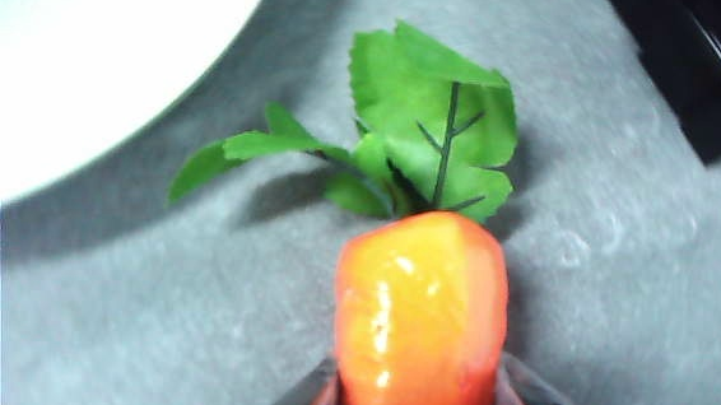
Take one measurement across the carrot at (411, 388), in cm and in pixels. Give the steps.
True span ≈ 3.0 cm
Edges: (343, 388), (493, 388)
Span in pixels = 493 - 343 = 150 px
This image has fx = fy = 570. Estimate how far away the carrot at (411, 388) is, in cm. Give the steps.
Distance from the camera = focal length × true span / span in pixels = 570 × 3.0 / 150 = 11.4 cm
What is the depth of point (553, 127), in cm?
16.9
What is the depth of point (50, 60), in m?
0.15
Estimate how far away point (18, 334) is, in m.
0.14
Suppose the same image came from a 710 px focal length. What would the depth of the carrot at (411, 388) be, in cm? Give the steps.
Distance from the camera = focal length × true span / span in pixels = 710 × 3.0 / 150 = 14.2 cm
